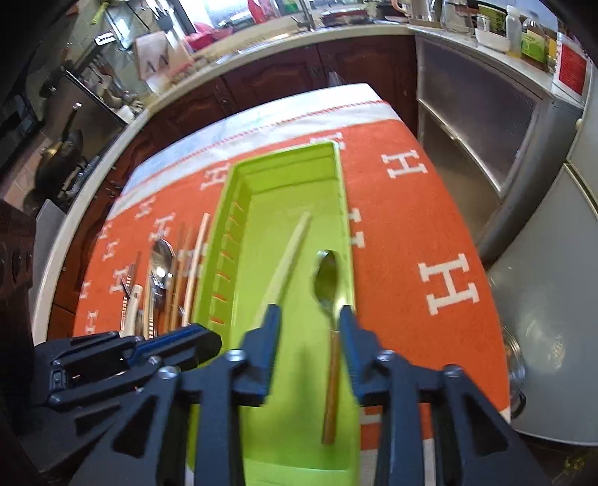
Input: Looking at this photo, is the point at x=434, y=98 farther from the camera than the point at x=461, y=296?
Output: Yes
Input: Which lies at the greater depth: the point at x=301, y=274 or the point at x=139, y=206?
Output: point at x=139, y=206
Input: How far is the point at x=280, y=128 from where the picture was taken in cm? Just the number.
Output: 33.9
